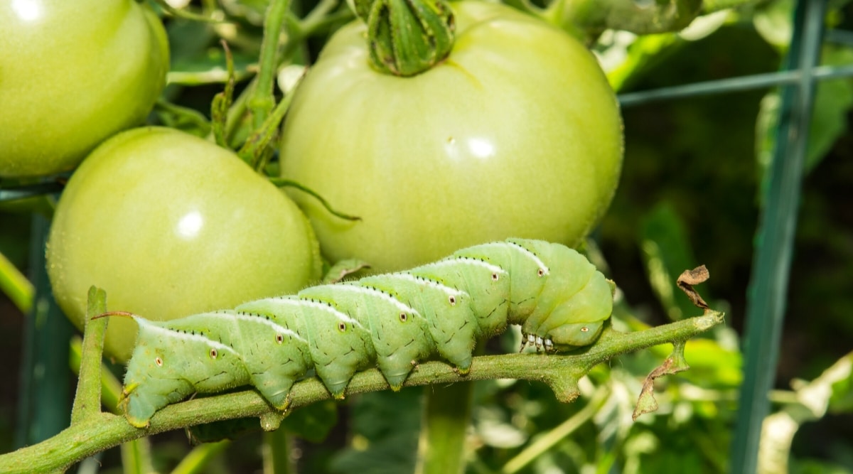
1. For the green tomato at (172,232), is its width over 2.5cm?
Yes
